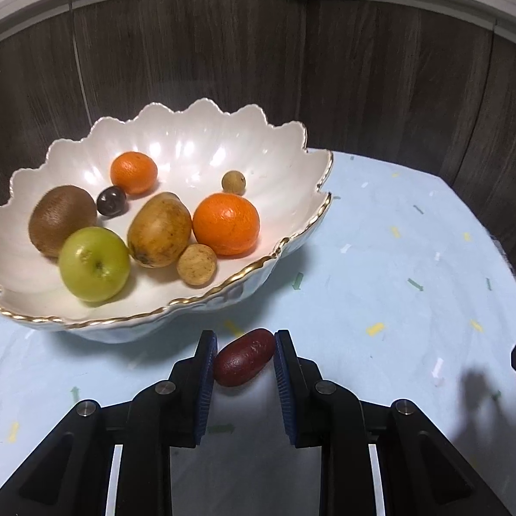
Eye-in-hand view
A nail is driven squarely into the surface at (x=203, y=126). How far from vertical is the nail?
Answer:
53 degrees
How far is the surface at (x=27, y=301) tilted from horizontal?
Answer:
66 degrees
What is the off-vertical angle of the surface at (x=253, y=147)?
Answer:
34 degrees
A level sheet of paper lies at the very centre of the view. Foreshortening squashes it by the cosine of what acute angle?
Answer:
43 degrees
